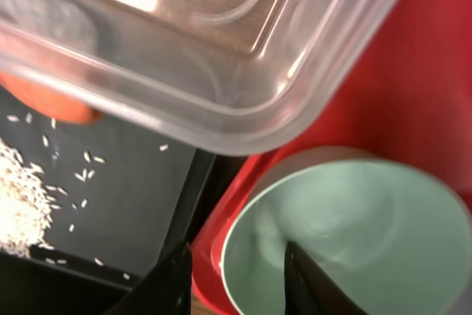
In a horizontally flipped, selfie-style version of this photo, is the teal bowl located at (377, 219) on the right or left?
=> Left
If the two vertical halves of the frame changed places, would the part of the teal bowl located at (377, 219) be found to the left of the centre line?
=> Yes
